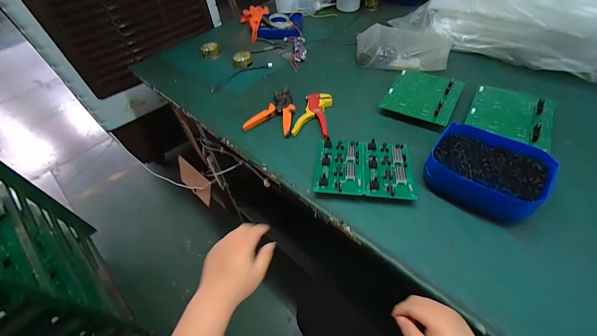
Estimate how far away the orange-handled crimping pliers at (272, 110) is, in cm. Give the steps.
Edge pixels: (241, 126), (291, 126)
Real size parallel to the image plane ≈ 13.4 cm
Size in pixels = 291 - 241 = 50 px
Focal length ≈ 270 px
Depth = focal length * real size / size in pixels = 270 * 13.4 / 50 = 72.4 cm
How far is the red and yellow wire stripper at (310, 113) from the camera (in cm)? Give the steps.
Edge pixels: (325, 93), (325, 139)
Real size parallel to the image plane ≈ 12.2 cm
Size in pixels = 139 - 93 = 46 px
Depth = focal length * real size / size in pixels = 270 * 12.2 / 46 = 71.6 cm
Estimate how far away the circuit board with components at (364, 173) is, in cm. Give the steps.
Edge pixels: (315, 164), (412, 172)
Real size parallel to the image plane ≈ 21.0 cm
Size in pixels = sqrt((412 - 315)^2 + (172 - 164)^2) = 97 px
Depth = focal length * real size / size in pixels = 270 * 21.0 / 97 = 58.5 cm
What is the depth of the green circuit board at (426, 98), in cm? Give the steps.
Edge pixels: (390, 86), (455, 105)
Real size parallel to the image plane ≈ 17.8 cm
Size in pixels = sqrt((455 - 390)^2 + (105 - 86)^2) = 68 px
Depth = focal length * real size / size in pixels = 270 * 17.8 / 68 = 70.7 cm
